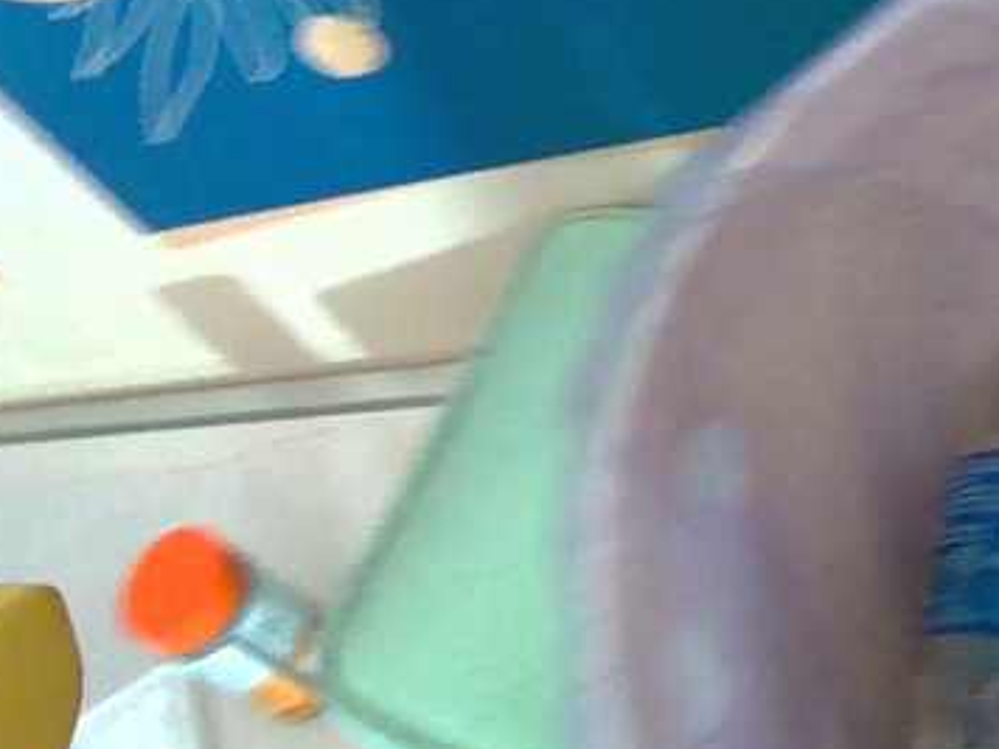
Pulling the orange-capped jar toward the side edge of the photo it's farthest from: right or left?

right

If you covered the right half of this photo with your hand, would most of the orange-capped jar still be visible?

yes

